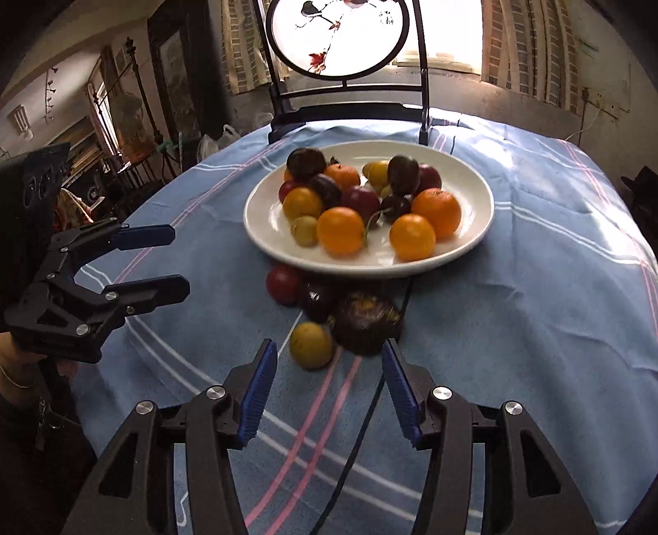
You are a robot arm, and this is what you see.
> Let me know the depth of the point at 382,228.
~23.0 cm
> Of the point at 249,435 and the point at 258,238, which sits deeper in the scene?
the point at 258,238
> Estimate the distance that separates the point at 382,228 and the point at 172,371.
~22.2 cm
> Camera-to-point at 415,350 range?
~15.3 cm
